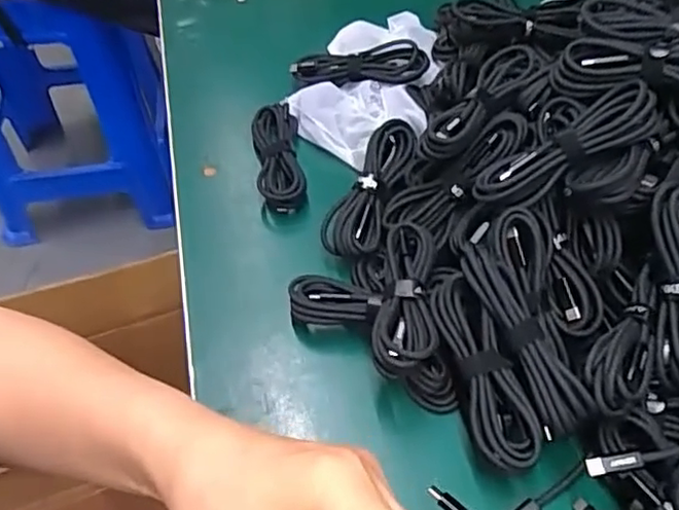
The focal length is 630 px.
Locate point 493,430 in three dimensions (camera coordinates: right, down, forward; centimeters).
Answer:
(8.2, 9.4, 34.0)

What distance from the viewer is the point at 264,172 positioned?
489mm

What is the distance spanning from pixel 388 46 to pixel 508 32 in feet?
0.32

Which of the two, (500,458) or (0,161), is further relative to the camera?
(0,161)

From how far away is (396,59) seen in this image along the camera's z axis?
0.53 m

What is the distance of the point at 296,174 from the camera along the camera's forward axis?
0.48 meters

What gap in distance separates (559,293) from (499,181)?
0.256 feet

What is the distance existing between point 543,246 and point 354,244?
0.12 meters

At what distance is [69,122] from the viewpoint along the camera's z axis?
163.1 centimetres

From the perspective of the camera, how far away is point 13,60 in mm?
1481

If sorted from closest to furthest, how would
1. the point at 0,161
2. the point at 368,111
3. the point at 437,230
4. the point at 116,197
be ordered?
the point at 437,230, the point at 368,111, the point at 0,161, the point at 116,197

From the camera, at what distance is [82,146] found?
5.529 ft

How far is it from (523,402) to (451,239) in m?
0.12

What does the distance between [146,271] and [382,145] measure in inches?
20.90

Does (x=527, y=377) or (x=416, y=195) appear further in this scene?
(x=416, y=195)

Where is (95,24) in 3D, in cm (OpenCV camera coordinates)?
(-42.4, -40.1, 110.2)

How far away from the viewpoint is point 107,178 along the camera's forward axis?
1.30m

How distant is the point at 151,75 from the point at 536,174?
1.03 metres

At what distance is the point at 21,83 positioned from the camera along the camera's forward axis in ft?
5.01

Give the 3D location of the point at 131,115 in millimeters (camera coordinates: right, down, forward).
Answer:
(-415, -278, 1264)

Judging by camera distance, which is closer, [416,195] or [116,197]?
[416,195]

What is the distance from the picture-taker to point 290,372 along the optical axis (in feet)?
1.36

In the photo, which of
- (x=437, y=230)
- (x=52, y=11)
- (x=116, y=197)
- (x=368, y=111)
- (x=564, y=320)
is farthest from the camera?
(x=116, y=197)
